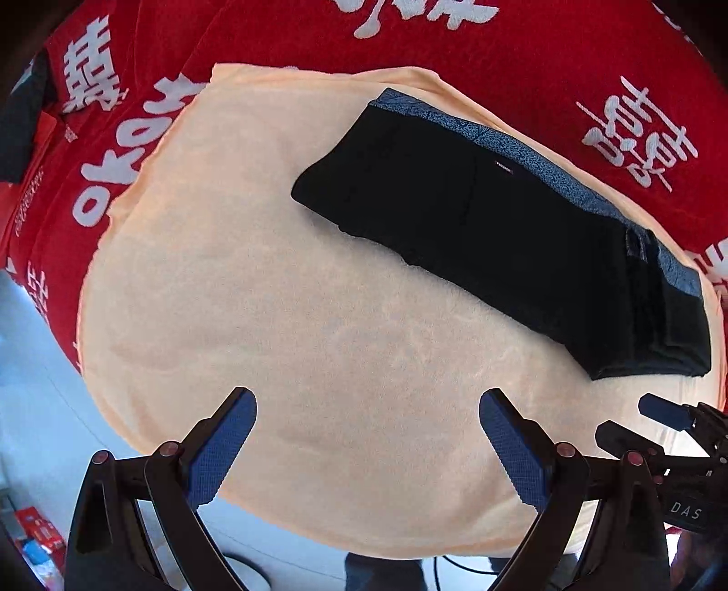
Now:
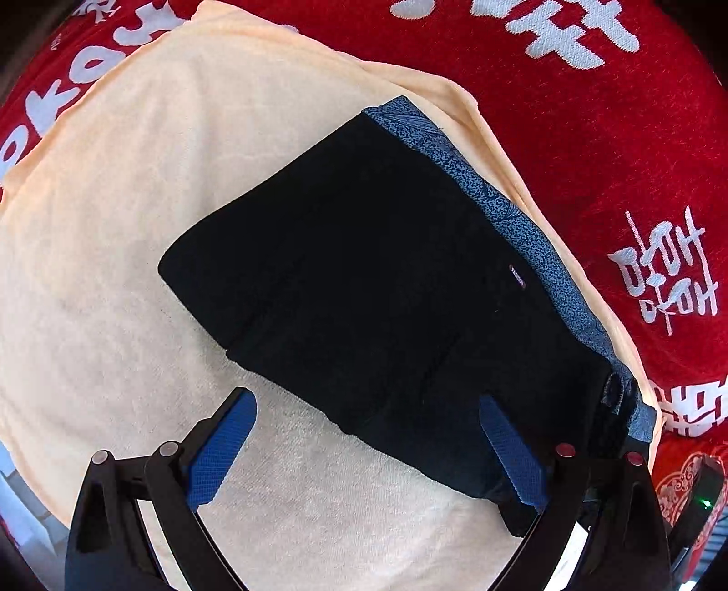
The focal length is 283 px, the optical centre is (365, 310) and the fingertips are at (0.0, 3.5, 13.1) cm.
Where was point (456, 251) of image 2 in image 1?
[453, 160]
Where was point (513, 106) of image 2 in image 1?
[459, 65]
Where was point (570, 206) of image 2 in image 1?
[527, 112]
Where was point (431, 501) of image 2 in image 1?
[506, 337]
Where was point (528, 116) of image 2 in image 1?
[470, 67]
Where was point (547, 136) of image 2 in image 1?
[489, 74]
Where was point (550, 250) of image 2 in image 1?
[522, 146]
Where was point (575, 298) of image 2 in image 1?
[561, 175]
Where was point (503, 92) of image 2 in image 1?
[449, 60]
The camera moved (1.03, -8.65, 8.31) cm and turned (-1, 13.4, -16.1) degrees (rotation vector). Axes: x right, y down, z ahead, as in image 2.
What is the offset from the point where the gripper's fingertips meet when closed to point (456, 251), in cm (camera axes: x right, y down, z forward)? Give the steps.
Same point in image 1: (453, 160)
Lens distortion: too large to triangulate
Estimated depth ≈ 14.8 cm
Right of the camera ≈ 5.0 cm
Down from the camera ≈ -3.3 cm
From the fingertips = (right, down, depth) - fingertips = (5.0, -3.3, 14.8) - (0.0, 3.5, 13.1) = (5.0, -6.8, 1.7) cm
Between the fingers? no
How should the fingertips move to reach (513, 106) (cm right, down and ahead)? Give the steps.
Same point in image 1: (459, 65)
Lens distortion: too large to triangulate
Estimated depth ≈ 15.8 cm
Right of the camera ≈ 11.9 cm
Down from the camera ≈ -16.3 cm
From the fingertips = (right, down, depth) - fingertips = (11.9, -16.3, 15.8) - (0.0, 3.5, 13.1) = (11.9, -19.8, 2.7) cm
Between the fingers? no
